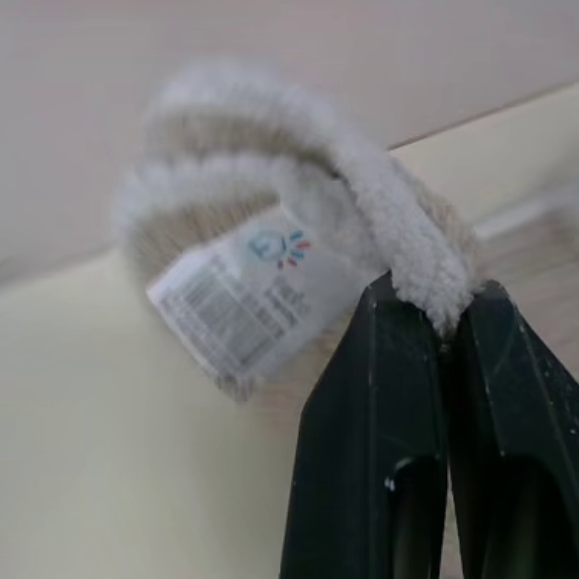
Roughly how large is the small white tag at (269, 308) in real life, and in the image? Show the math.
True size ≈ 2.7 cm
Edges: (212, 241), (301, 346)
Size in the image = √((301 − 212)² + (346 − 241)²) = 138 px
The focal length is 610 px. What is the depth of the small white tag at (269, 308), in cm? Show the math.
Depth = focal length × true size / size in the image = 610 × 2.7 / 138 = 11.9 cm
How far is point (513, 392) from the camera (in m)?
0.066
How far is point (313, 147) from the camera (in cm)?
10.6
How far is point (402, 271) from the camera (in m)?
0.082
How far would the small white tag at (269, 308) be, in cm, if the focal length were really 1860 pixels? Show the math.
Depth = focal length × true size / size in the image = 1860 × 2.7 / 138 = 36.4 cm
